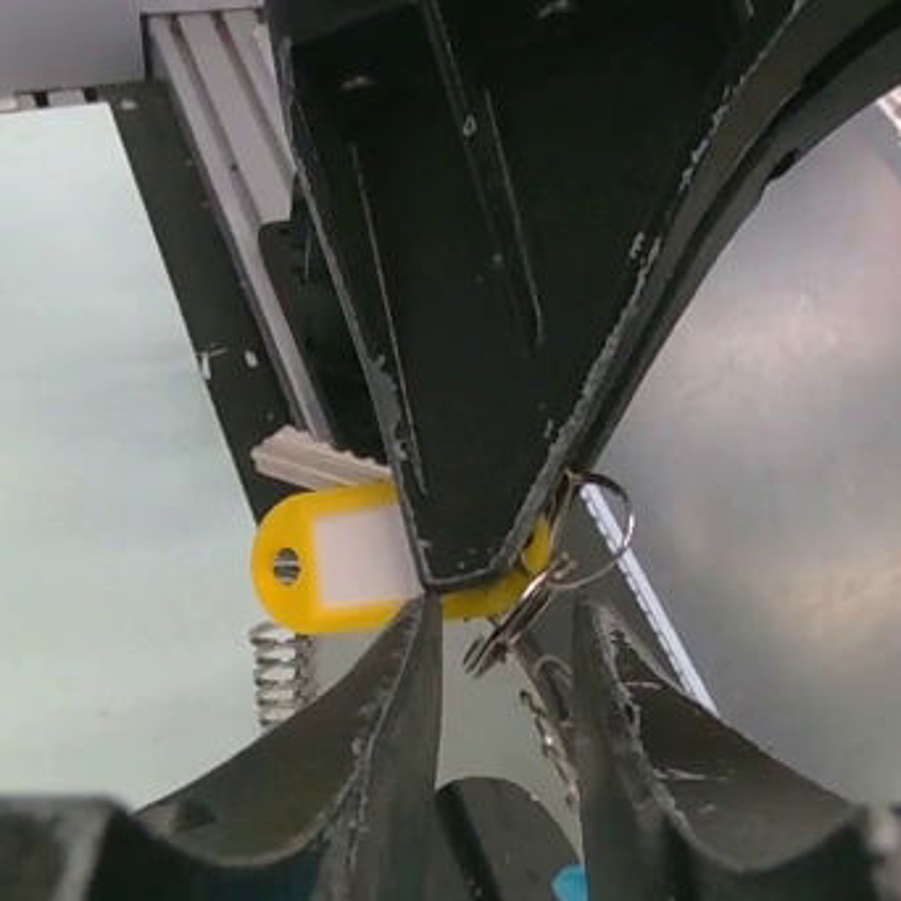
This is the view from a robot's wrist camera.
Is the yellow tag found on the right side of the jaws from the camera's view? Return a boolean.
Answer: False
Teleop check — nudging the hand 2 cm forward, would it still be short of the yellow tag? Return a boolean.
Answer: False
